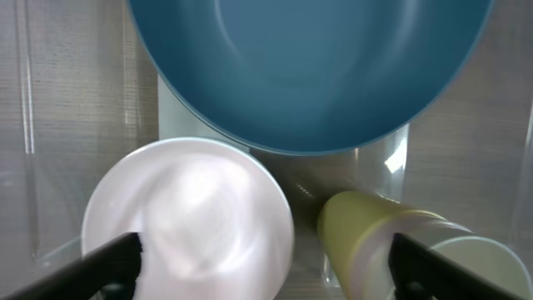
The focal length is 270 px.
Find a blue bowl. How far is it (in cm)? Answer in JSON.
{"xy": [304, 74], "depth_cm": 20.9}
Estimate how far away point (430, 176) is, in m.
0.252
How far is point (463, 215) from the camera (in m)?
0.262
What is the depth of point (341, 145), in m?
0.165
